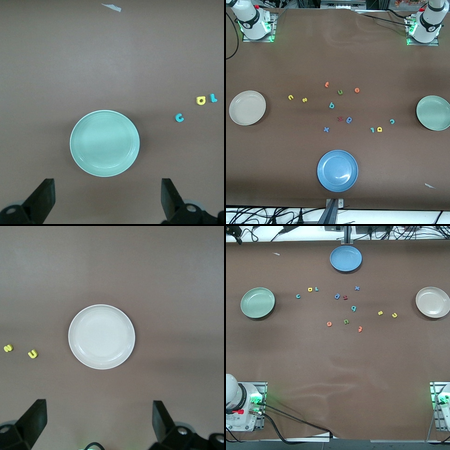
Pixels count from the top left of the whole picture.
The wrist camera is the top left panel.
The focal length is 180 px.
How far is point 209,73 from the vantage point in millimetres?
517

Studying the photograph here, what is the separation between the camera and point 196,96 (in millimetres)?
525

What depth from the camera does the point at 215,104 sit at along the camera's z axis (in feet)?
1.735

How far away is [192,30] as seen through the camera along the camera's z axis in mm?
500

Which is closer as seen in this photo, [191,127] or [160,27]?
[160,27]

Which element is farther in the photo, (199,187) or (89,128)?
(199,187)

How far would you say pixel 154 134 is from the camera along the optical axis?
0.538m

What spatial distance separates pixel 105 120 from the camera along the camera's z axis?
1.729 ft

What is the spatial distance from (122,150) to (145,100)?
163 millimetres

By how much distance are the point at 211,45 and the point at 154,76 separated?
7.34 inches

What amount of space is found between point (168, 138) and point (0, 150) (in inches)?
19.58

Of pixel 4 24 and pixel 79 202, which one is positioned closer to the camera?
pixel 4 24

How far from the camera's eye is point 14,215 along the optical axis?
10.1cm

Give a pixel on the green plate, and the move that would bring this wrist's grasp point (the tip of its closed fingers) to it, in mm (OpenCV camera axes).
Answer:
(105, 143), offset (-17, 29, 372)

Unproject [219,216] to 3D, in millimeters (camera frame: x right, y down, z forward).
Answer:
(59, 58, 96)

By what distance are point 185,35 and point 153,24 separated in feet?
0.316

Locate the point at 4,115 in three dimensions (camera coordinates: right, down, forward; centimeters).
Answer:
(-30.3, 1.0, 52.3)

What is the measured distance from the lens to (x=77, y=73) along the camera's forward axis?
0.511 m
